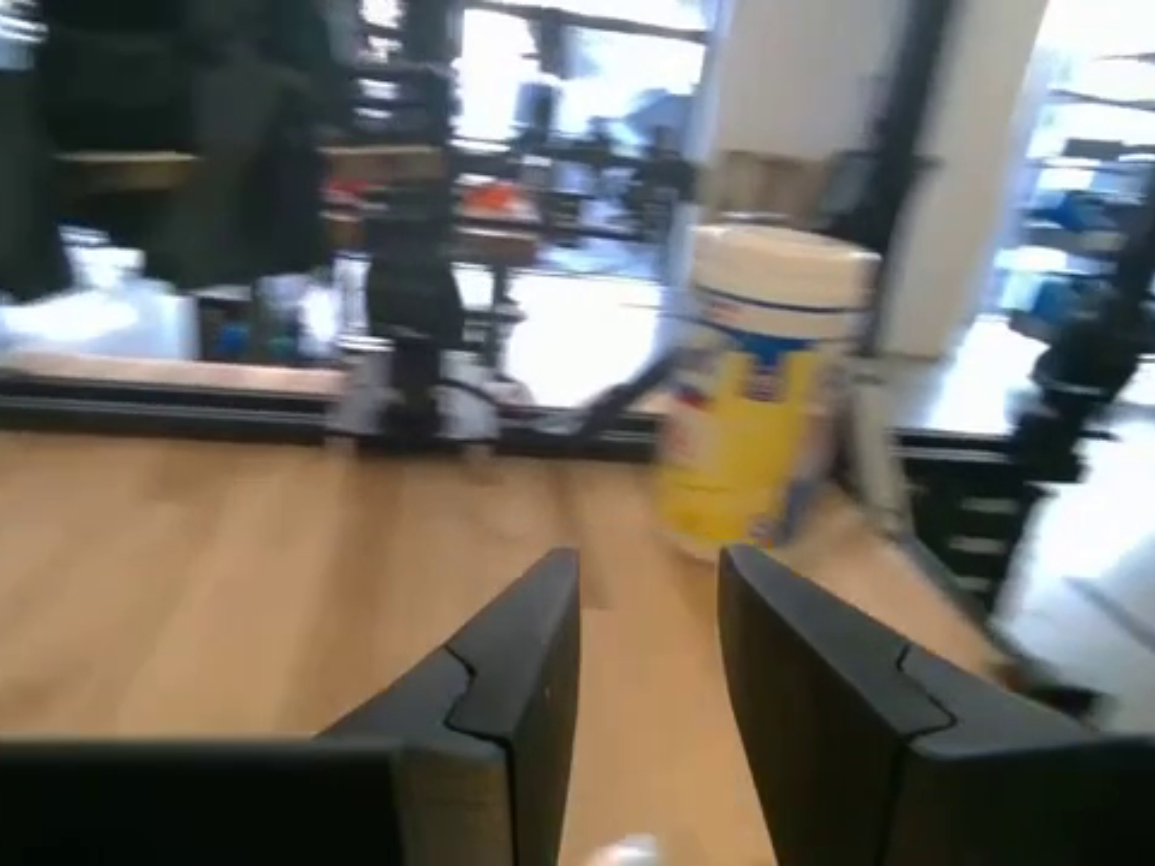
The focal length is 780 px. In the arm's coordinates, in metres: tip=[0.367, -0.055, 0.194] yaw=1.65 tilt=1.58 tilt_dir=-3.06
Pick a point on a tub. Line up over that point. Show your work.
Tub: at (759, 383)
Going straight down, the gripper lands: below the image
Error right in the image ≈ 0.100 m
Error up in the image ≈ 0.353 m
Image right, in the arm's axes = (cos(yaw), sin(yaw)) = (cos(1.65), sin(1.65)) = (-0.079, 0.997)
Image up, in the arm's axes = (-sin(yaw), cos(yaw)) = (-0.997, -0.079)
Move = error right * image right + error up * image up = 0.100 * (-0.079, 0.997) + 0.353 * (-0.997, -0.079) = (-0.360, 0.072) m
Target = tip + move = (0.367, -0.055) + (-0.360, 0.072) = (0.007, 0.017) m
Length of the move = sqrt((-0.360)^2 + 0.072^2) = 0.367 m
Lined up before moving (within 0.02 m)? 0.367 >= 0.02, so no
